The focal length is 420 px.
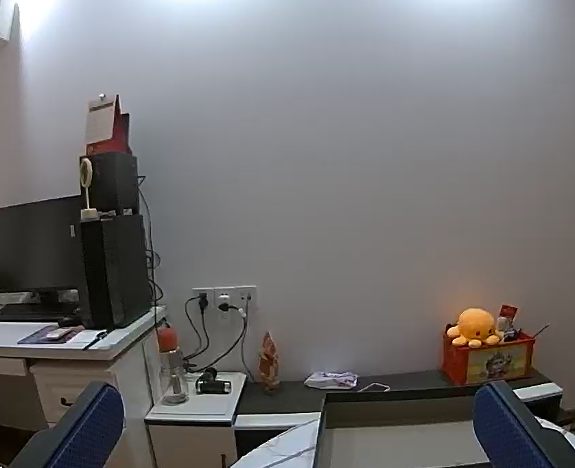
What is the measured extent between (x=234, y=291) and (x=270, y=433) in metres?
0.562

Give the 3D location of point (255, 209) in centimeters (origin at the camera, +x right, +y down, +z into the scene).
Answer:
(-11.9, -9.2, 157.4)

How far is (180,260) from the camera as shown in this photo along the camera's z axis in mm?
1590

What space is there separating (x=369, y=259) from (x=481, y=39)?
1.058 m

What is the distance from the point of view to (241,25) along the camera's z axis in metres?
1.547

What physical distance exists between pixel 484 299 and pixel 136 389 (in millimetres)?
1345

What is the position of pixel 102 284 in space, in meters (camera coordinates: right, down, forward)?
(-0.593, 0.156, 1.260)

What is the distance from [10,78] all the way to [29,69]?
11.6cm

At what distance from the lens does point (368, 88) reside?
1546 millimetres

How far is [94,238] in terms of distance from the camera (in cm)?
125.0

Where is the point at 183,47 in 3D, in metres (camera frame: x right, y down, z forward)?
(-0.417, -0.752, 1.556)

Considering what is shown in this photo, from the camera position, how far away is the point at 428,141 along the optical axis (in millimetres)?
1549

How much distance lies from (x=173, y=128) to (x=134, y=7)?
610 mm

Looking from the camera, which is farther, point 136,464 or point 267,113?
point 267,113

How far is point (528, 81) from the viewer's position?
1.528 metres

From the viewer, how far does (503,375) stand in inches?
53.68

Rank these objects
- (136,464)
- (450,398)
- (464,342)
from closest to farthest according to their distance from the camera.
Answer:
(450,398), (136,464), (464,342)

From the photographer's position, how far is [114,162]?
1.310 meters

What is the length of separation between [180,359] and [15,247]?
32.43 inches

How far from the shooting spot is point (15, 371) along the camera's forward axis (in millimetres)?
1060

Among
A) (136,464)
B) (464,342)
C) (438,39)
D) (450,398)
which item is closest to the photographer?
(450,398)

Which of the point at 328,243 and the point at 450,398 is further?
the point at 328,243

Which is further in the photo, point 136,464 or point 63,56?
point 63,56
